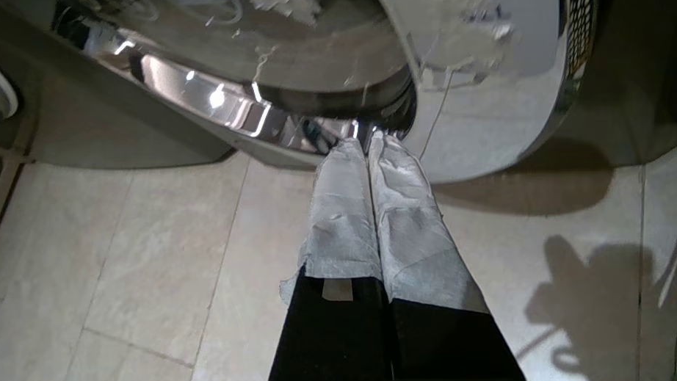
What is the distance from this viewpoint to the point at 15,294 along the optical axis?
1.178 m

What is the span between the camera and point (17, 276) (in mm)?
1196

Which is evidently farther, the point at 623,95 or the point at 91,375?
the point at 91,375

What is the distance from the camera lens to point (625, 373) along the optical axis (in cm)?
57.9

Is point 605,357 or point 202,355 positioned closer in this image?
point 605,357

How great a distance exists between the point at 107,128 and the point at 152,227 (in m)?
0.244

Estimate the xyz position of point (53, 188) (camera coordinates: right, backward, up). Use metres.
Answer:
(-0.744, -1.228, 0.006)

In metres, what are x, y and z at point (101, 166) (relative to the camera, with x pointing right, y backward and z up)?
(-0.561, -1.117, 0.058)

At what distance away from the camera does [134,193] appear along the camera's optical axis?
3.530ft

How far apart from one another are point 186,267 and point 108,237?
0.265 metres

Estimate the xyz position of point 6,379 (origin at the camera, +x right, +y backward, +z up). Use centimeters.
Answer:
(-76.7, -110.1, -43.5)

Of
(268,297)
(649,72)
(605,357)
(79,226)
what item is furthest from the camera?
(79,226)

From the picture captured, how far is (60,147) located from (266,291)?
1.988 ft

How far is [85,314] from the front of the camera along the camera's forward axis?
103.6 centimetres

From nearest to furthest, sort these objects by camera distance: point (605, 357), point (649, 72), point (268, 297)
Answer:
point (649, 72)
point (605, 357)
point (268, 297)

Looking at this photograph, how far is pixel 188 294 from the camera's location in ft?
3.017

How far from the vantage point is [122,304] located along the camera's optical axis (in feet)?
3.255

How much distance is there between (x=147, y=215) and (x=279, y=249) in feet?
1.187

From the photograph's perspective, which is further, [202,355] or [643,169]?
[202,355]

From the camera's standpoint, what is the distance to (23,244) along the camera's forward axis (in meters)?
1.223

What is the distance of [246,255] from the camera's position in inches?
34.79

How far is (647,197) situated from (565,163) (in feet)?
0.357

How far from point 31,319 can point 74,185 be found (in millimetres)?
330
